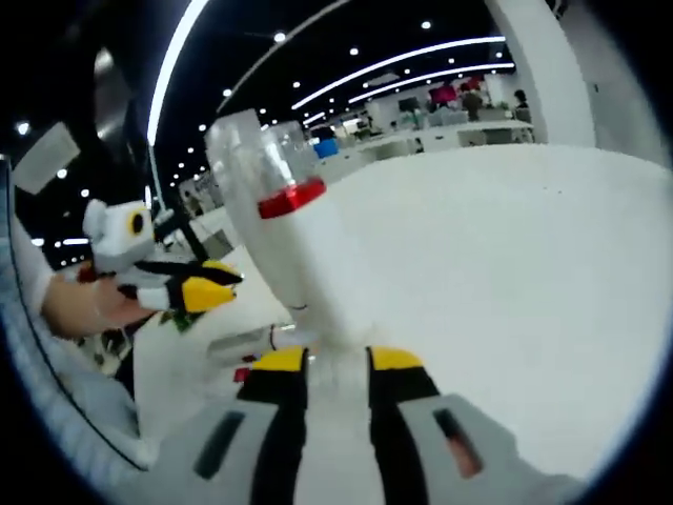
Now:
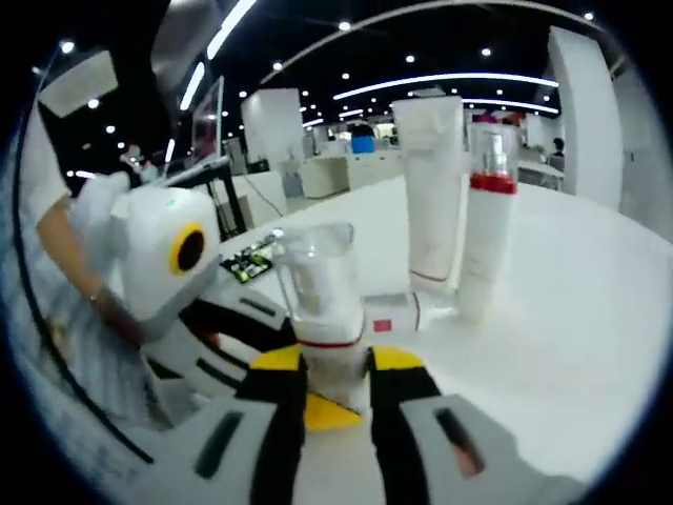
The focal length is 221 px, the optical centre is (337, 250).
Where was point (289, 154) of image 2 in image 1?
hidden
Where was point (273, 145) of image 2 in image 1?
hidden
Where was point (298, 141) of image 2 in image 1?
hidden
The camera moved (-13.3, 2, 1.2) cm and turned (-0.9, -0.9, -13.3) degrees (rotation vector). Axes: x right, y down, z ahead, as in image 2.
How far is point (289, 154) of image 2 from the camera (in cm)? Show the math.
Match in image 1: hidden, so can't triangulate
Depth ≈ 399.6 cm
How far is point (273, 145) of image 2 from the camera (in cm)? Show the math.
Match in image 1: hidden, so can't triangulate
Depth ≈ 382.5 cm
